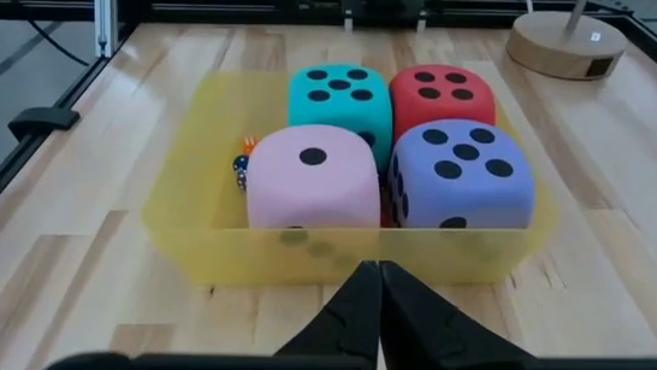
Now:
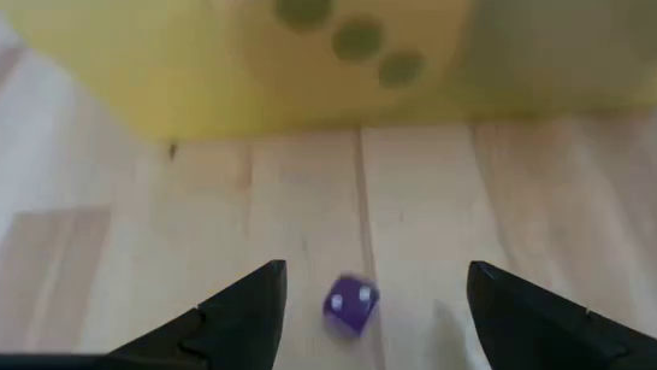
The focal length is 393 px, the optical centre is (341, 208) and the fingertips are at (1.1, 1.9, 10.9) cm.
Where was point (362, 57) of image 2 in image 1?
[323, 256]
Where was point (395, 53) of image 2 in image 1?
[341, 255]
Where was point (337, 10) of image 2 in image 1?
[310, 240]
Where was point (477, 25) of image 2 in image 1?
[381, 247]
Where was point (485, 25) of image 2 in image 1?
[386, 248]
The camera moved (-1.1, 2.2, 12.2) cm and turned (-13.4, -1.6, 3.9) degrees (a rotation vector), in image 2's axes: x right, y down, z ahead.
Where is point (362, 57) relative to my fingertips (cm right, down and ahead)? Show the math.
Match in image 1: (323, 256)
Lens distortion: small
With the camera's turn undone = (323, 256) rotated by (13.4, 1.6, -3.9) degrees = (334, 164)
Shift in y = 164 − 57 = 107 px
Pixels from centre = 164 − 208 = -44 px
Depth = (focal length × move down − pixels from centre × move ahead) / shift = (393 × 2.2 − (-44) × 12.2) / 107 = (864.6 − (-536.8)) / 107 = 1401.4 / 107 = 13.1 cm
Right of the camera = (x − centre x) × depth / focal length = (362 − 341) × 13.1 / 393 = 0.7 cm
Down from the camera = (y − centre y) × depth / focal length = (57 − 208) × 13.1 / 393 = -5.0 cm
From the fingertips = (right, down, depth) − fingertips = (0.7, -5.0, 13.1) − (1.1, 1.9, 10.9) = (-0.4, -6.9, 2.2) cm
Between the fingers? no
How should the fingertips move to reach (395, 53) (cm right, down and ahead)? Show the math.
Match in image 1: (341, 255)
Lens distortion: small
With the camera's turn undone = (341, 255) rotated by (13.4, 1.6, -3.9) degrees = (352, 162)
Shift in y = 162 − 53 = 109 px
Pixels from centre = 162 − 208 = -46 px
Depth = (focal length × move down − pixels from centre × move ahead) / shift = (393 × 2.2 − (-46) × 12.2) / 109 = (864.6 − (-561.2)) / 109 = 1425.8 / 109 = 13.1 cm
Right of the camera = (x − centre x) × depth / focal length = (395 − 341) × 13.1 / 393 = 1.8 cm
Down from the camera = (y − centre y) × depth / focal length = (53 − 208) × 13.1 / 393 = -5.2 cm
From the fingertips = (right, down, depth) − fingertips = (1.8, -5.2, 13.1) − (1.1, 1.9, 10.9) = (0.7, -7.1, 2.2) cm
Between the fingers? no
